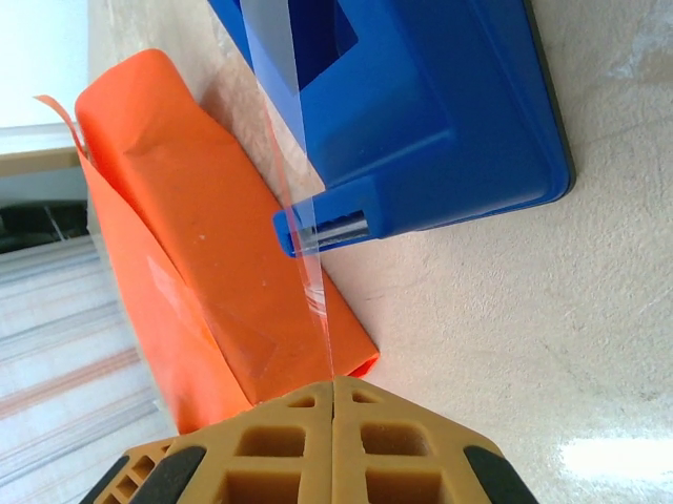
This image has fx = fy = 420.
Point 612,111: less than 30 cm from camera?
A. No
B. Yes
B. Yes

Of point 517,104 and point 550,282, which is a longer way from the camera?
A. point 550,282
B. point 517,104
A. point 550,282

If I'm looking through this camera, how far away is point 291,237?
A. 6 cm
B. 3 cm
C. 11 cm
C. 11 cm

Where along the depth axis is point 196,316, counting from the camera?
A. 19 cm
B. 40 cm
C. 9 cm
A. 19 cm

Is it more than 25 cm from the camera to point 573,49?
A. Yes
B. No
B. No

